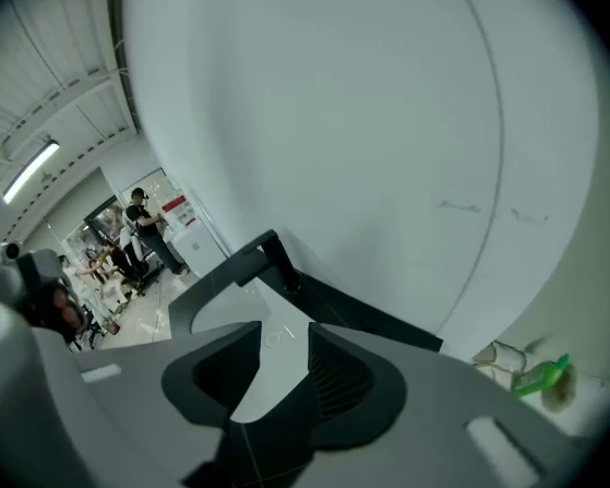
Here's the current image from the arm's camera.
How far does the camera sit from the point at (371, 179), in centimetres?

It's about 19.4 centimetres away.

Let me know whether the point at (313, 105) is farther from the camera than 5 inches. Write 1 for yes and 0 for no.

1

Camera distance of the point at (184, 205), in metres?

Maybe 1.119 metres.

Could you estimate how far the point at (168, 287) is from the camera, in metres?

About 2.424 metres from the camera.

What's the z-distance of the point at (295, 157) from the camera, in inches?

I'd say 10.1 inches.

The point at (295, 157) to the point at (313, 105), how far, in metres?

0.092 metres or so.

